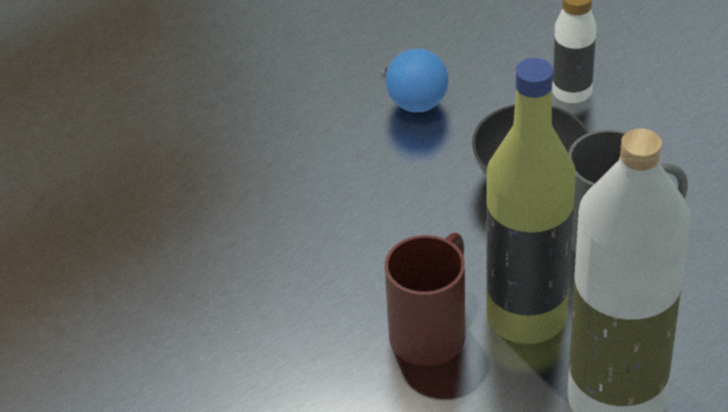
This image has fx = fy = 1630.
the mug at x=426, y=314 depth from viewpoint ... 4.7 ft
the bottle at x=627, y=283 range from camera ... 4.2 ft
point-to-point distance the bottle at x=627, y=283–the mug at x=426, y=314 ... 0.7 ft
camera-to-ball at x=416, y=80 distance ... 5.5 ft
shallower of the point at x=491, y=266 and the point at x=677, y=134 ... the point at x=491, y=266
